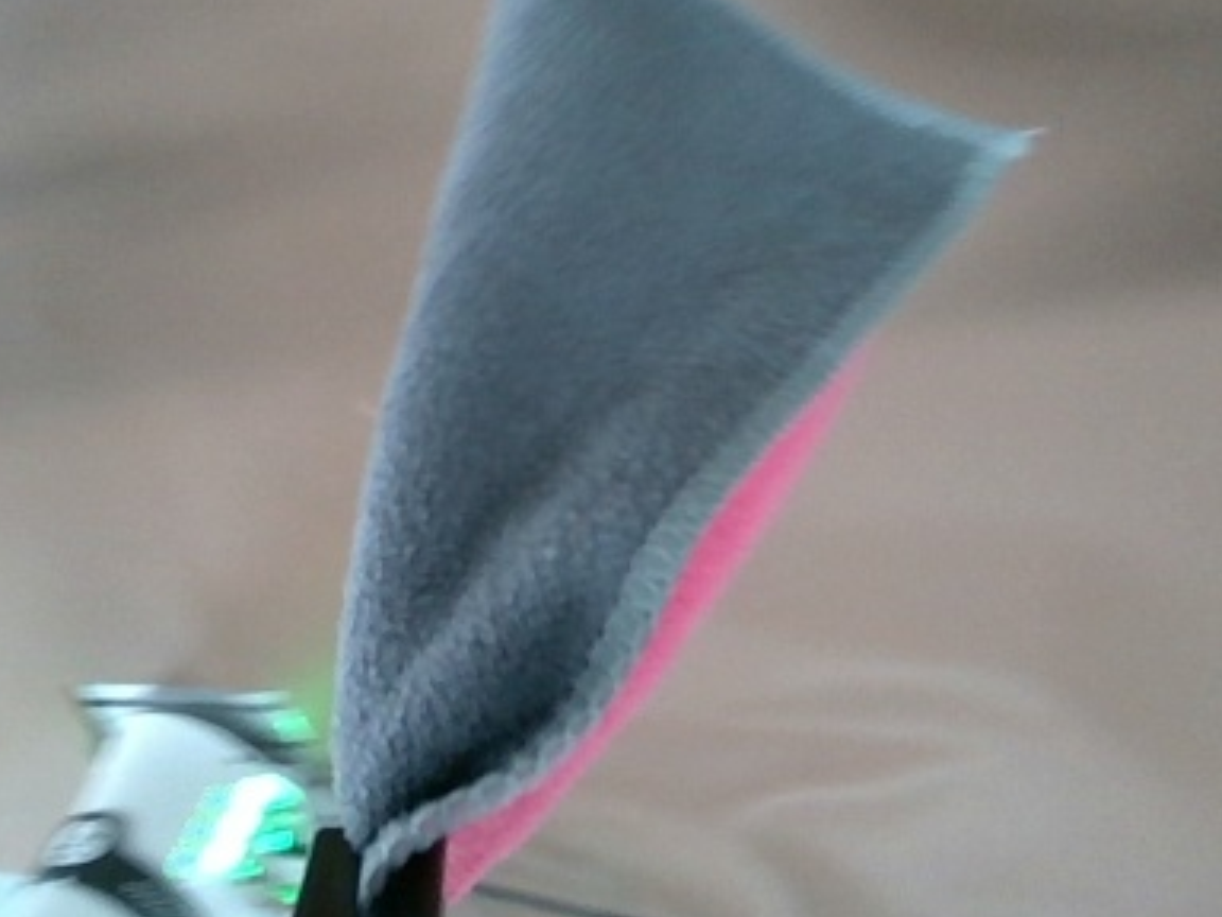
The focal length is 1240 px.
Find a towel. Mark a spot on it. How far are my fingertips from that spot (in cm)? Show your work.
Where the fingertips would meet: pixel (385, 899), depth: about 16.4 cm
Towel: pixel (688, 208), depth: about 17.1 cm
Forward = object depth - fingertip depth = 17.1 - 16.4 = 0.7 cm
Right of the fingertips: about 4.2 cm
Down from the fingertips: about -9.3 cm
Straight-line distance = sqrt(forward^2 + right^2 + down^2) = sqrt(0.7^2 + 4.2^2 + (-9.3)^2) = 10.2 cm
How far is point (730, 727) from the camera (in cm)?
71.9
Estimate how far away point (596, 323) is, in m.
0.165
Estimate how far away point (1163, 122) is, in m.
0.445
